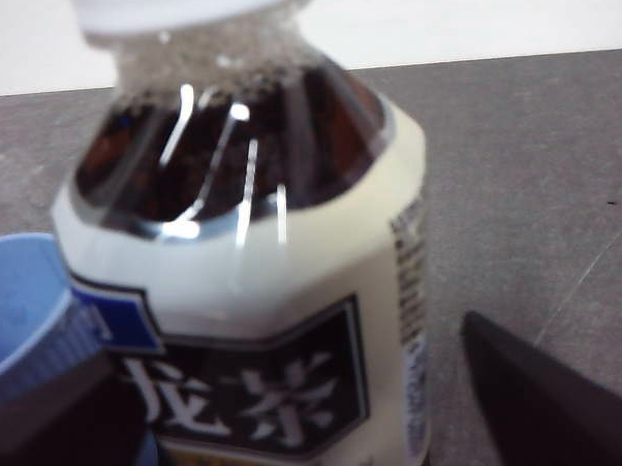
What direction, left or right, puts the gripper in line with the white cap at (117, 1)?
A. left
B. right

A

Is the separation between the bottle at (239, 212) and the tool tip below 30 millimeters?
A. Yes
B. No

B

